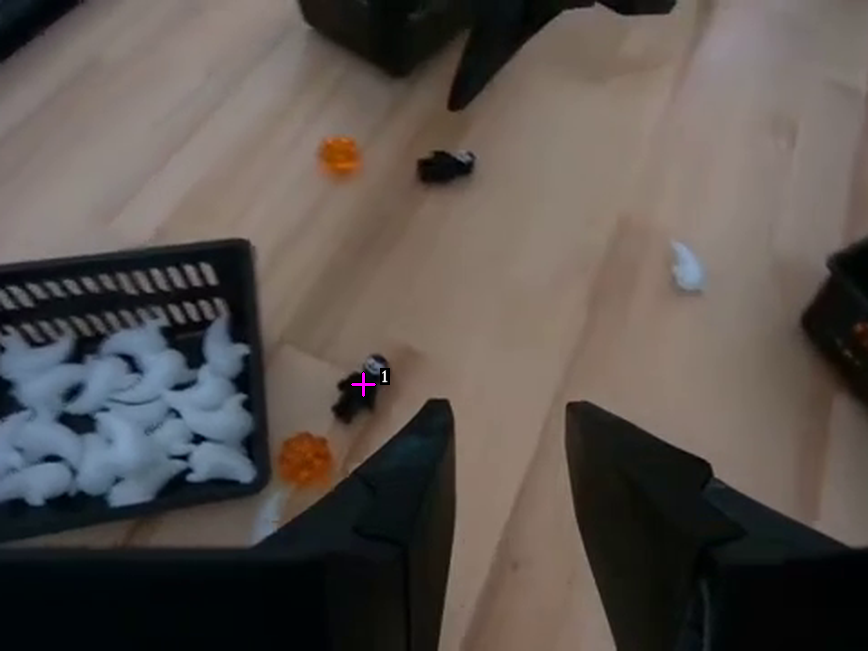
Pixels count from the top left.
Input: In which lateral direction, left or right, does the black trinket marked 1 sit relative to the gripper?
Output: left
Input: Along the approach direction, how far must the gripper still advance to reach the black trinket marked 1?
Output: 15.6 centimetres
